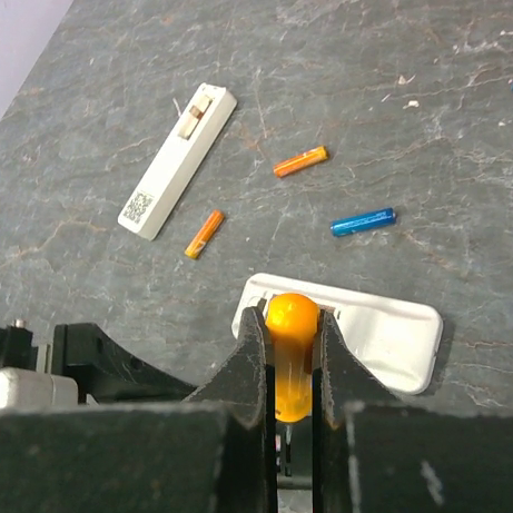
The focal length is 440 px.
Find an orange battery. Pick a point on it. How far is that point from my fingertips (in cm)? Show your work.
Where the fingertips would meet: pixel (295, 321), depth ≈ 14.9 cm
Orange battery: pixel (305, 160), depth ≈ 32.4 cm
Forward = object depth - fingertip depth = 32.4 - 14.9 = 17.5 cm
Right of the fingertips ≈ 0.5 cm
Down from the fingertips ≈ -9.8 cm
Distance = √(forward² + right² + down²) = √(17.5² + 0.5² + (-9.8)²) = 20.1 cm
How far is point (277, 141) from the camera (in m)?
0.355
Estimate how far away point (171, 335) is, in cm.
33.3
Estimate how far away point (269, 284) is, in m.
0.287
